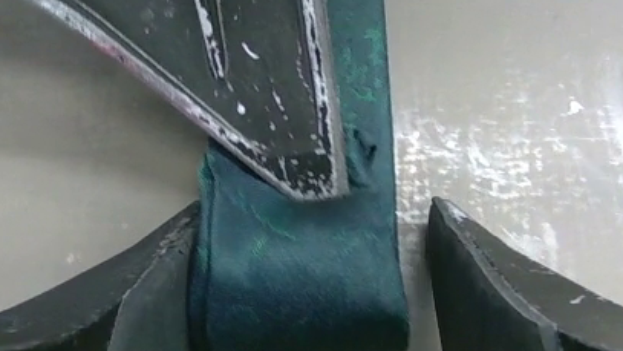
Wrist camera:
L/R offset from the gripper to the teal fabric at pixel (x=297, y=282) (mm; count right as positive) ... -5
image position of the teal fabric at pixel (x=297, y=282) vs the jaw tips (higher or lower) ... lower
